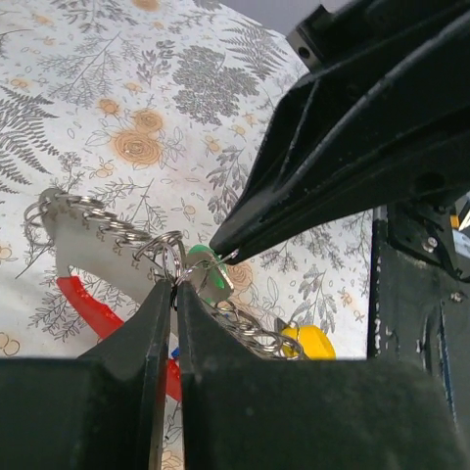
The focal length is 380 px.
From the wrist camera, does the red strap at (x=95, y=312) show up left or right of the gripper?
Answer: Left
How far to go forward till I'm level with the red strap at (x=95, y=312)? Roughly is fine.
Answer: 2 cm
